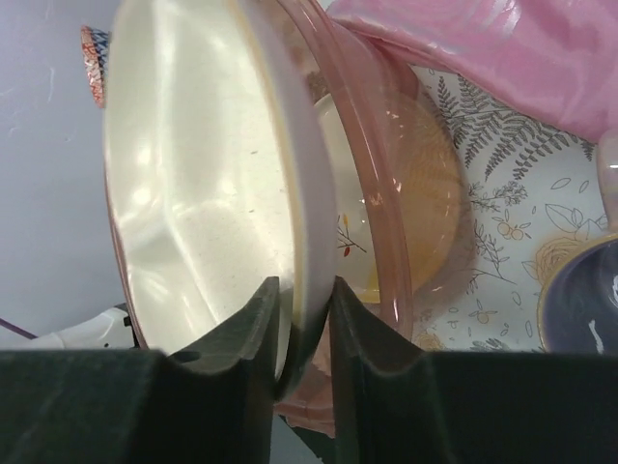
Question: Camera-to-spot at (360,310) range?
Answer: 10.4 centimeters

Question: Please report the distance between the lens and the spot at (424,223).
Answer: 32.2 centimeters

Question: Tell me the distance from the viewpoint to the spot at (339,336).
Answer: 8.7 centimeters

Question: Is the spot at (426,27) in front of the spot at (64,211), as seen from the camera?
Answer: Yes

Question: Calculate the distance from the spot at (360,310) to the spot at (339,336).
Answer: 1.9 centimeters

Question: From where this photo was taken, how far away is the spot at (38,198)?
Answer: 70.2 centimeters

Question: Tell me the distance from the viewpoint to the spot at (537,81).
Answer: 23.6 centimeters

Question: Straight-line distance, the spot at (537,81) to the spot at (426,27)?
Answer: 8.6 centimeters

